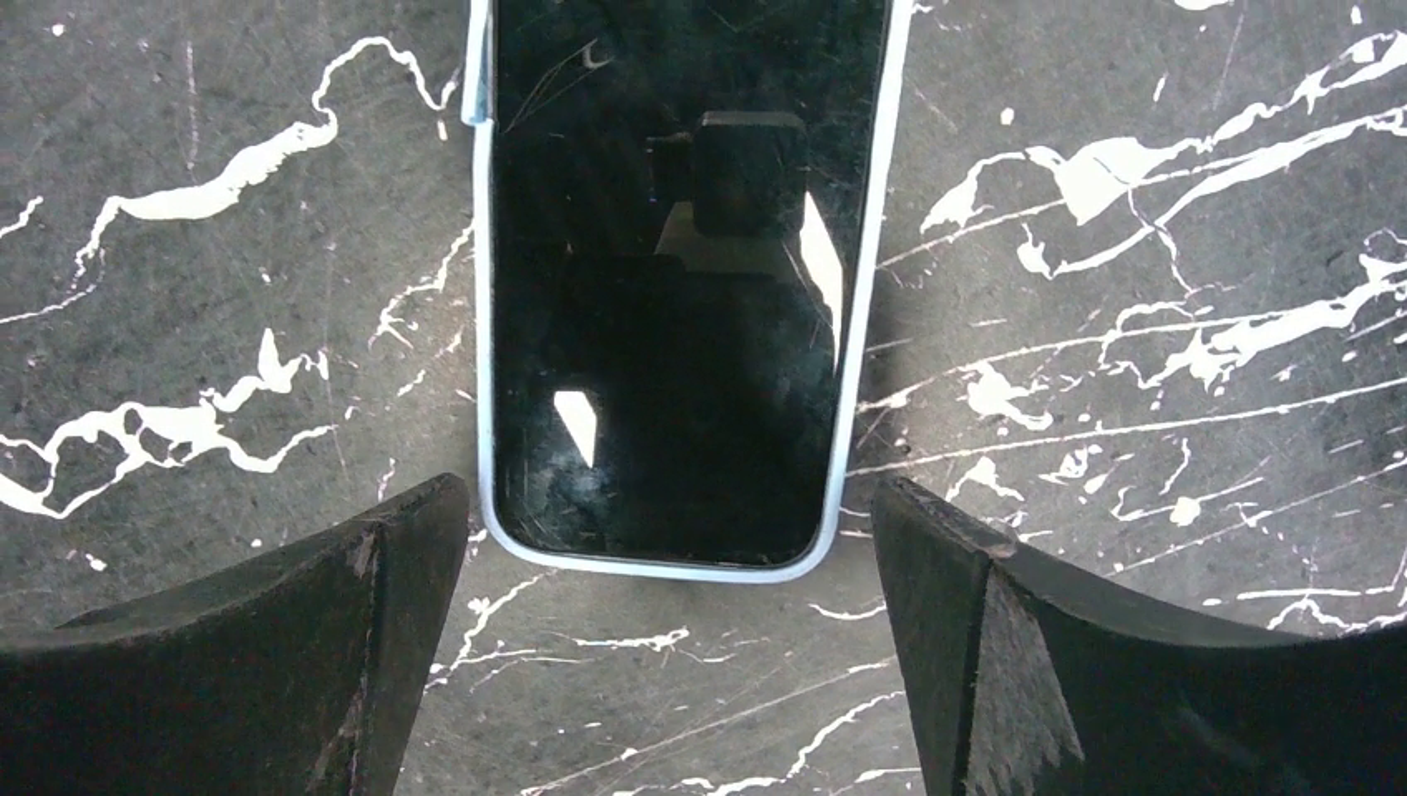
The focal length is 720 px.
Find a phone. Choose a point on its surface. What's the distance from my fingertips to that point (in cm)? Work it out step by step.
Where the fingertips would meet: pixel (666, 490), depth ≈ 14.9 cm
Phone: pixel (681, 120), depth ≈ 13.1 cm
Ahead = object depth - fingertip depth = 13.1 - 14.9 = -1.8 cm
Right of the fingertips ≈ 0.3 cm
Down from the fingertips ≈ -7.0 cm
Straight-line distance = sqrt(ahead^2 + right^2 + down^2) = sqrt((-1.8)^2 + 0.3^2 + (-7.0)^2) = 7.2 cm
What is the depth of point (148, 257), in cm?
14.8
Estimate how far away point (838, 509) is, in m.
0.159
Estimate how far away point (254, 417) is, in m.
0.158
